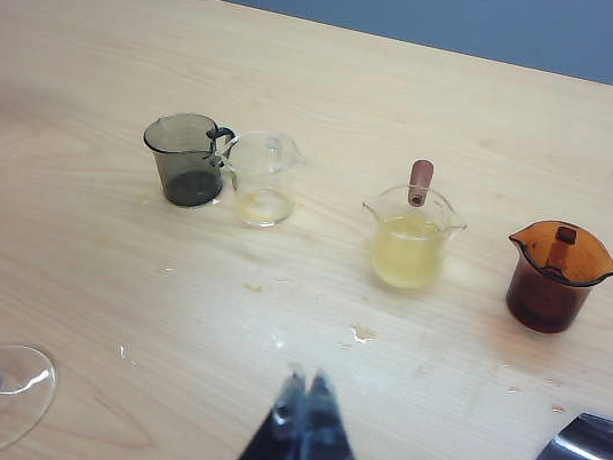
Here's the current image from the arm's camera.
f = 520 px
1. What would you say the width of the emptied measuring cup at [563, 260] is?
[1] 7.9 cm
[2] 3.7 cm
[1] 7.9 cm
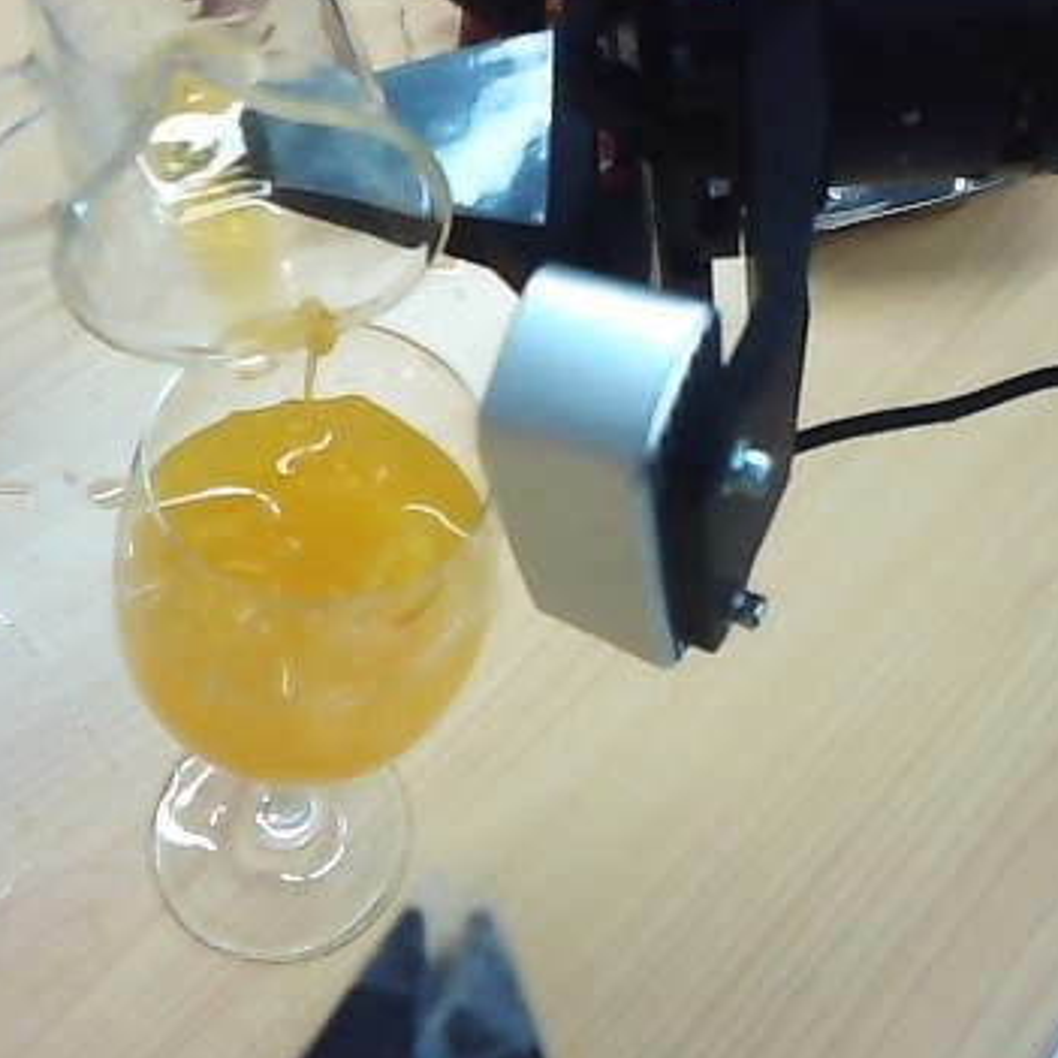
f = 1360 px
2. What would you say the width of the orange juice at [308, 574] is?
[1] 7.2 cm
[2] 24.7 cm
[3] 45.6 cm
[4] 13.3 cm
[1] 7.2 cm
